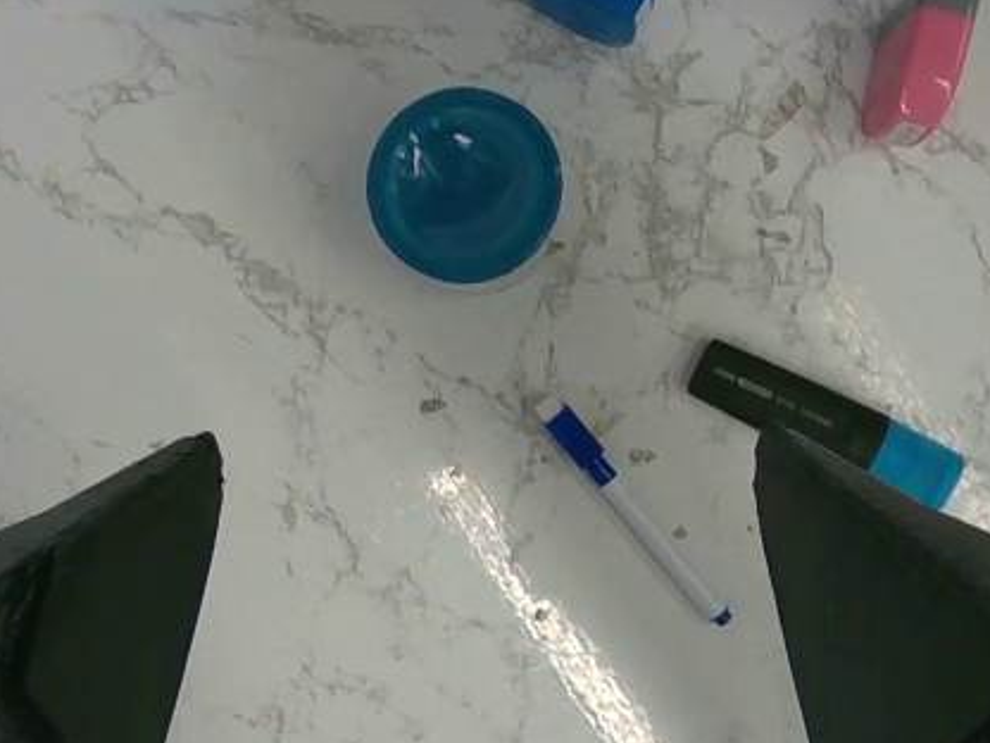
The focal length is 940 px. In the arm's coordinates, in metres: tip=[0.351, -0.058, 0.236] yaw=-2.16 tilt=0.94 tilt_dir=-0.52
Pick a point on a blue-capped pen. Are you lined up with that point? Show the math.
Blue-capped pen: pixel (629, 508)
Going straight down, the gripper lands at: (540, 416)
Offset right in the picture ≈ 0.034 m
Offset up in the picture ≈ -0.037 m
Picture right, in the arm's axes = (cos(yaw), sin(yaw)) = (cos(-2.16), sin(-2.16)) = (-0.556, -0.831)
Picture up, in the arm's axes = (-sin(yaw), cos(yaw)) = (0.831, -0.556)
Move = offset right × picture right + offset up × picture up = 0.034 × (-0.556, -0.831) + (-0.037) × (0.831, -0.556) = (-0.050, -0.008) m
New position = tip + move = (0.351, -0.058) + (-0.050, -0.008) = (0.301, -0.066) m
Length of the move = √((-0.050)² + (-0.008)²) = 0.051 m
Lined up (within 0.02 m)? 0.051 ≥ 0.02, so no
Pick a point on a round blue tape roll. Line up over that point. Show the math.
Round blue tape roll: pixel (462, 189)
Going straight down, the gripper lands at: (540, 416)
Offset right in the picture ≈ -0.022 m
Offset up in the picture ≈ 0.074 m
Picture right, in the arm's axes = (cos(yaw), sin(yaw)) = (cos(-2.16), sin(-2.16)) = (-0.556, -0.831)
Picture up, in the arm's axes = (-sin(yaw), cos(yaw)) = (0.831, -0.556)
Move = offset right × picture right + offset up × picture up = -0.022 × (-0.556, -0.831) + 0.074 × (0.831, -0.556) = (0.074, -0.023) m
New position = tip + move = (0.351, -0.058) + (0.074, -0.023) = (0.425, -0.081) m
Length of the move = √(0.074² + (-0.023)²) = 0.077 m
Already lined up (within 0.02 m)? 0.077 ≥ 0.02, so no
